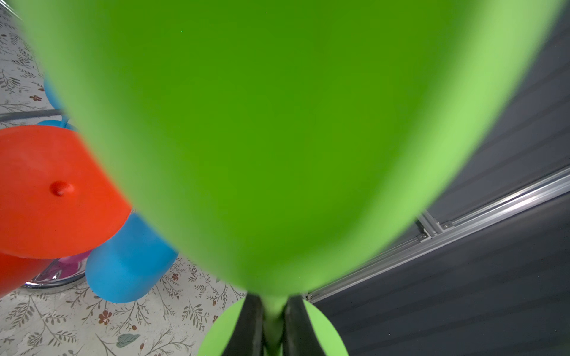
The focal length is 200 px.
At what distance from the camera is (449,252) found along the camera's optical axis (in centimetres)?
51.8

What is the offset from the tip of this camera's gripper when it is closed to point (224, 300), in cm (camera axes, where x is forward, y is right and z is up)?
(39.4, -12.1, -23.9)

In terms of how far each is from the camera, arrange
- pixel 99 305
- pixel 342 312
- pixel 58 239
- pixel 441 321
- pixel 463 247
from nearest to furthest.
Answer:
pixel 58 239
pixel 99 305
pixel 441 321
pixel 463 247
pixel 342 312

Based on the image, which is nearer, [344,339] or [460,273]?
[460,273]

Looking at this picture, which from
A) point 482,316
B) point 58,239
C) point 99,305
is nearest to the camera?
point 58,239

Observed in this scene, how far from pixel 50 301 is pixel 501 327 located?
2.384ft

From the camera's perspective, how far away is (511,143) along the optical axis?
467 mm

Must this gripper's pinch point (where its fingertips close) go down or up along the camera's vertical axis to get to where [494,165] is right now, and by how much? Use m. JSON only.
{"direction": "up", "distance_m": 0.069}

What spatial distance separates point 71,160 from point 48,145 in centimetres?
1.3

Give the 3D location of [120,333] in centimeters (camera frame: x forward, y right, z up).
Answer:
(33.2, -25.5, -24.9)

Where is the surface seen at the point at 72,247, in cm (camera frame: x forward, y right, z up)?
(11.3, -11.4, -4.0)

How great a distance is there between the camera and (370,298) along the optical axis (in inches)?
22.73

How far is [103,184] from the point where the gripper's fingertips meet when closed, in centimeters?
13.3

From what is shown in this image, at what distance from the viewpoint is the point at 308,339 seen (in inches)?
2.41

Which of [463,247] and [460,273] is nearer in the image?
[460,273]

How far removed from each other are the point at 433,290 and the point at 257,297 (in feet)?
1.929

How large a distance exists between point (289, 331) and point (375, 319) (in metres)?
0.600

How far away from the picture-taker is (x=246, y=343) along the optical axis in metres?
0.057

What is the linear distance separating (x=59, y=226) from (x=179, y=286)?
389 millimetres

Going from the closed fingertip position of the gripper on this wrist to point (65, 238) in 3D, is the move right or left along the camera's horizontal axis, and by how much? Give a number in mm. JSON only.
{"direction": "left", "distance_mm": 117}

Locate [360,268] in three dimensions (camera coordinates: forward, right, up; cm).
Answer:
(67.6, 29.2, -30.3)

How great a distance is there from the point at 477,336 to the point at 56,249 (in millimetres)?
583

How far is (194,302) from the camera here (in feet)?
1.434

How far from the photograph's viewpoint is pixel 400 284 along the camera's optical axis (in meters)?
0.544

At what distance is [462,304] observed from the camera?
0.406m

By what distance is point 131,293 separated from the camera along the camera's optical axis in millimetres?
231
